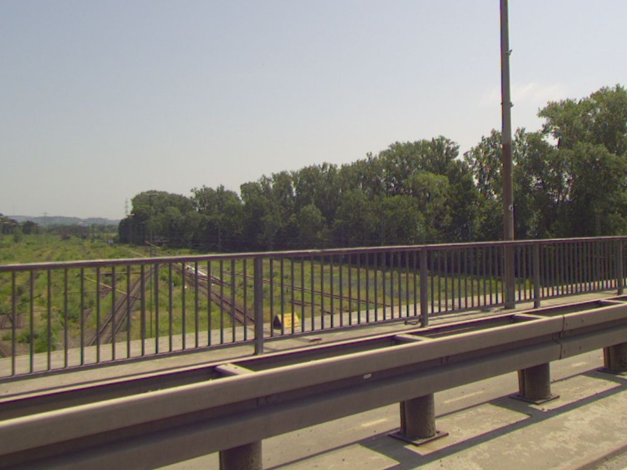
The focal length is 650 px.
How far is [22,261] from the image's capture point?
5.16m

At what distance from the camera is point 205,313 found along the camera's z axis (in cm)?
7226

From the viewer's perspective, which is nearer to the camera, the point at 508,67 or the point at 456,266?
the point at 456,266

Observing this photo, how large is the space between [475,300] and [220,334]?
4825cm

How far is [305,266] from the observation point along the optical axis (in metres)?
6.94

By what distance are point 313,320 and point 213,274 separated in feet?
214

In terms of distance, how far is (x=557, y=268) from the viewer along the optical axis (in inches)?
394

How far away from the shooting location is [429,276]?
8.17 metres

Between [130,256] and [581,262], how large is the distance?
7.47 m

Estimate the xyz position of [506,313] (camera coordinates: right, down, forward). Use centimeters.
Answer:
(265, 103, 899)

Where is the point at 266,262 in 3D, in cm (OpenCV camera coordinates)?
(-48, 27, 662)

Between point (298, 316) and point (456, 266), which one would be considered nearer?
point (456, 266)

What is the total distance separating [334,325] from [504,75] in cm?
5787

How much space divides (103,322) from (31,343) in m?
12.9

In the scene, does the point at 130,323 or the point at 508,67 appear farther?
the point at 130,323

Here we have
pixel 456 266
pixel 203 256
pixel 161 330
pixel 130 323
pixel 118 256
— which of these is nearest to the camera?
pixel 118 256

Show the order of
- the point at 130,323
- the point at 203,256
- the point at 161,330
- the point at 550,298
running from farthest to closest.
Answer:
1. the point at 130,323
2. the point at 161,330
3. the point at 550,298
4. the point at 203,256

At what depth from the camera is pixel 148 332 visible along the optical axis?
59.2 metres

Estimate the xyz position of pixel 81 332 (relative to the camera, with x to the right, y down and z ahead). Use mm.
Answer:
(-22932, 9228, 65438)

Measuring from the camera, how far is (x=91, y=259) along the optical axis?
5.48 metres

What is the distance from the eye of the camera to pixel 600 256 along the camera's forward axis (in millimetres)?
10743

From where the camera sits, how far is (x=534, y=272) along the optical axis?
9.67m

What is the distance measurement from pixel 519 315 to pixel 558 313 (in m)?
0.62
